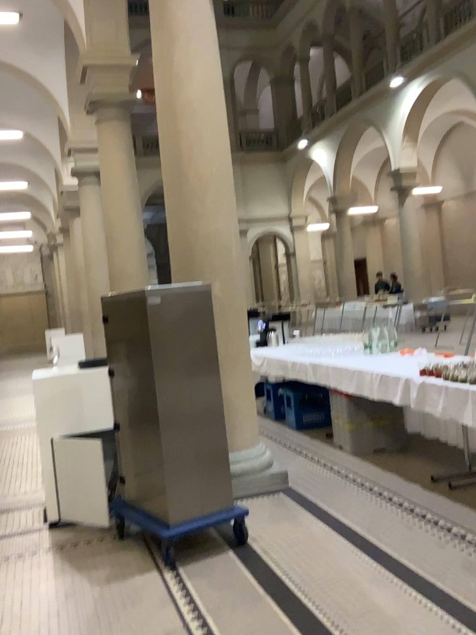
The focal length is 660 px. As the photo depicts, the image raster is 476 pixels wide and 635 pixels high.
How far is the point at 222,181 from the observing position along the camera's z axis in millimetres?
4762

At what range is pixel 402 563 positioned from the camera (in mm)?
3276

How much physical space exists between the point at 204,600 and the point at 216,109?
10.8 ft

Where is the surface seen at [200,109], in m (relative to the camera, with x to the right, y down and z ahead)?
(-0.26, -1.48, 4.72)

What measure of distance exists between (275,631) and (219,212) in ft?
9.50

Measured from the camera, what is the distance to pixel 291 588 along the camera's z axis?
3109 millimetres

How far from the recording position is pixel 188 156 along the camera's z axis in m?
4.70

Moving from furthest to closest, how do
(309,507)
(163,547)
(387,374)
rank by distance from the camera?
(387,374) > (309,507) > (163,547)

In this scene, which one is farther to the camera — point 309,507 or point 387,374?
point 387,374

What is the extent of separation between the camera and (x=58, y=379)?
4421mm

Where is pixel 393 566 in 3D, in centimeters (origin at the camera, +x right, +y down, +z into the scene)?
(76, 121, 325)

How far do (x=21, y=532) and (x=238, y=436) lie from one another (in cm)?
164

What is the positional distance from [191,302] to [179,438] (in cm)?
75

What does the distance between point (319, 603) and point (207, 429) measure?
3.64 ft

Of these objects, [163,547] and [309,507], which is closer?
[163,547]

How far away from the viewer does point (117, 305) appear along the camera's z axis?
3.77 meters

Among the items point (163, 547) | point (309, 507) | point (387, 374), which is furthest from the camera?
point (387, 374)

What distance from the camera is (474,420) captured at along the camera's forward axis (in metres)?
3.83

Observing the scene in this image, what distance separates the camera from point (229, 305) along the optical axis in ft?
16.0

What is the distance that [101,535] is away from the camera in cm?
410

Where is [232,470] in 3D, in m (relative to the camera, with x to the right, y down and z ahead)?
(-0.04, 1.07, 4.65)

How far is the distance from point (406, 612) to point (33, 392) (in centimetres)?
272
